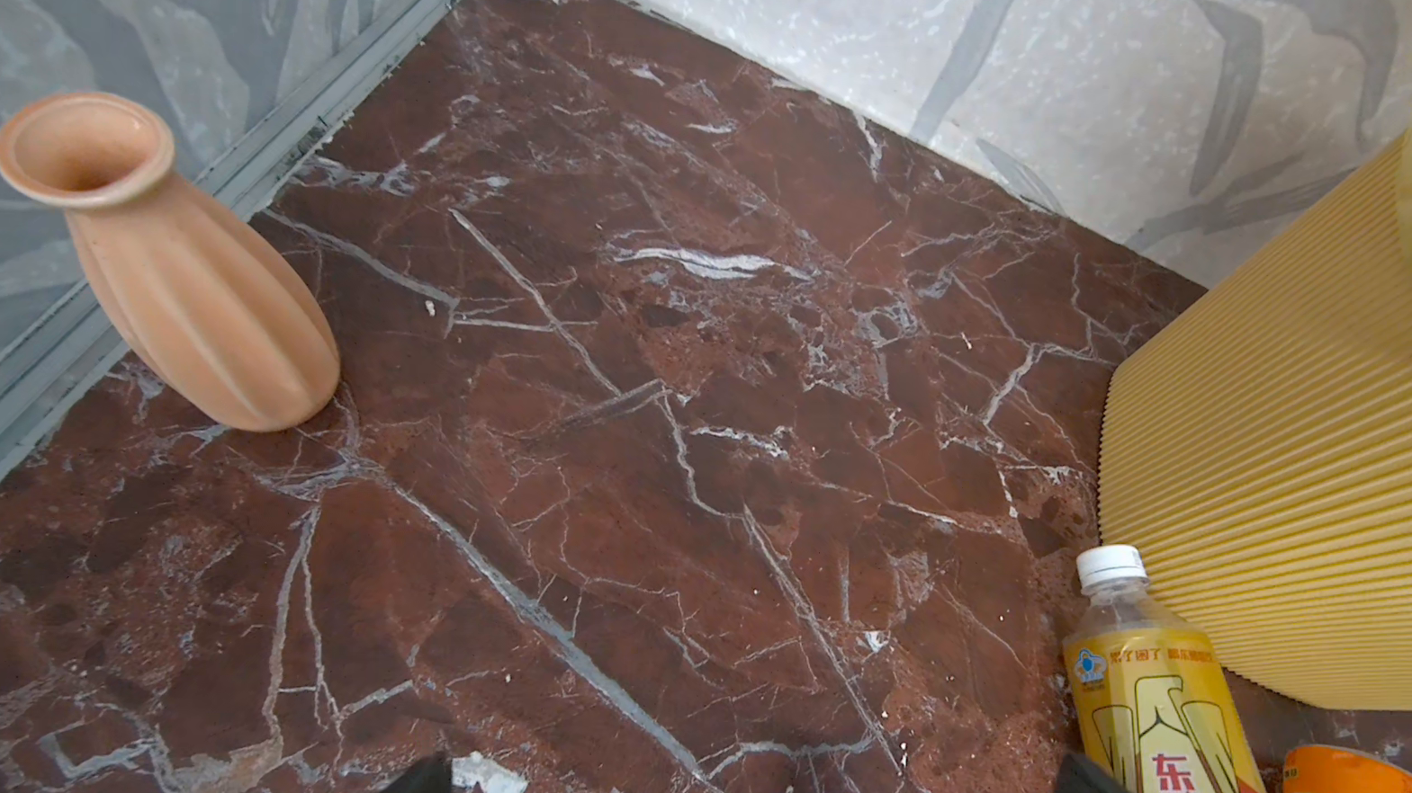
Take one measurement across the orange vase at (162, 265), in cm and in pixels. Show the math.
Actual span ≈ 4.9 cm
Endpoints: (107, 314), (227, 209)
Apparent span = √((227 − 107)² + (314 − 209)²) = 159 px
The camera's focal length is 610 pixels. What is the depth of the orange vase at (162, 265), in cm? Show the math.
Depth = focal length × actual span ÷ apparent span = 610 × 4.9 ÷ 159 = 18.8 cm
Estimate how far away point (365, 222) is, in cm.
32.5
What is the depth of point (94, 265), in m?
0.186
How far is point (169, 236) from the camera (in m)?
0.186
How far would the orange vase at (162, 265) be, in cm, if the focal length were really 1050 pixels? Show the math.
Depth = focal length × actual span ÷ apparent span = 1050 × 4.9 ÷ 159 = 32.4 cm
